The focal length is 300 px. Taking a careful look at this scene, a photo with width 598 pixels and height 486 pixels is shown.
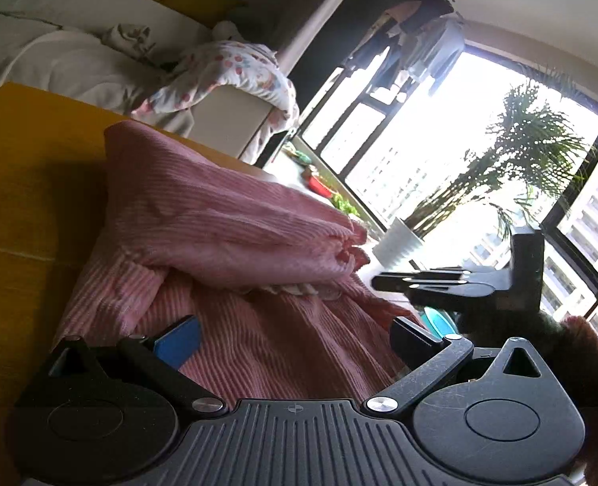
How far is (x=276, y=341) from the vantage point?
6.94 inches

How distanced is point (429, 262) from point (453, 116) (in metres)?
1.25

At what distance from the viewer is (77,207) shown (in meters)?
0.16

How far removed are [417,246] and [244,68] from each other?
1.63m

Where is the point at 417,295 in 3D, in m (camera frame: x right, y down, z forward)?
(0.107, 0.047, 0.251)

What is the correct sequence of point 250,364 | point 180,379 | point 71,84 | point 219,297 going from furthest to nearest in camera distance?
point 71,84, point 219,297, point 250,364, point 180,379

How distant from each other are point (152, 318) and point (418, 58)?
2.48 metres

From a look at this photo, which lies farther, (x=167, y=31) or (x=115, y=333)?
(x=167, y=31)

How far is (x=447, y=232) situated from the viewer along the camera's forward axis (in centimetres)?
206.0

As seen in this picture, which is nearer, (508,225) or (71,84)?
(71,84)

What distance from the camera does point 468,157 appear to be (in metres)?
1.85

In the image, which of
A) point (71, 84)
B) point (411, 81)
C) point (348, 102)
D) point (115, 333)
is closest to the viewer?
point (115, 333)

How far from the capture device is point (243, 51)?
74.3cm

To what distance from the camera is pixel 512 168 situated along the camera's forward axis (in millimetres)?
1608

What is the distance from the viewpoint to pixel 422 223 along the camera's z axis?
6.386 ft

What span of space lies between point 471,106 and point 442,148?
0.47m

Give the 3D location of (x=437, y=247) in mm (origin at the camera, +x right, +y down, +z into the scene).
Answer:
(1071, 32, 2116)

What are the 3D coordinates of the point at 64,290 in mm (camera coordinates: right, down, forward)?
(-118, 24, 114)

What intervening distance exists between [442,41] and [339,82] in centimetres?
209.8

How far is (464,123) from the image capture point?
2.01m

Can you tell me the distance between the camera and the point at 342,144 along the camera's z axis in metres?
3.36

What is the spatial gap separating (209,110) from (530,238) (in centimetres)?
83.5

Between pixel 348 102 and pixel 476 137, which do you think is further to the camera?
pixel 348 102
